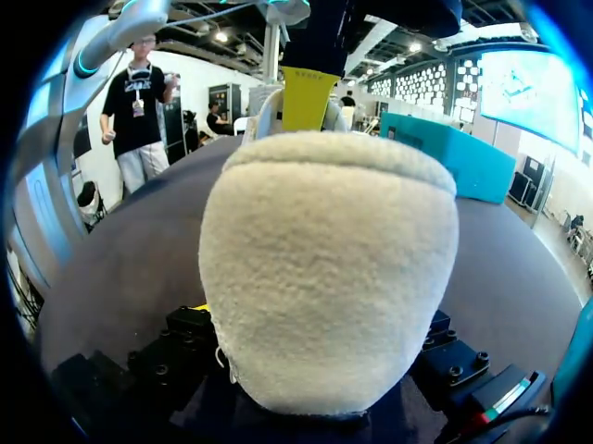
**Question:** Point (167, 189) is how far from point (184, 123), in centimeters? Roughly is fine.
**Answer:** 310 cm

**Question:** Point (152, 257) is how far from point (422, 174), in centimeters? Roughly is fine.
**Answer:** 23 cm

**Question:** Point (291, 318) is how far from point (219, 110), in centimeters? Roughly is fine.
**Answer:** 477 cm

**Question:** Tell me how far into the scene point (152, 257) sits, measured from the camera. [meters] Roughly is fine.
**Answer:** 0.16 m

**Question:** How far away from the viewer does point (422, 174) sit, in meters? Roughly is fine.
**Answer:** 0.04 m

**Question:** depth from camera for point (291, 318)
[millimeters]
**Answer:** 43 mm

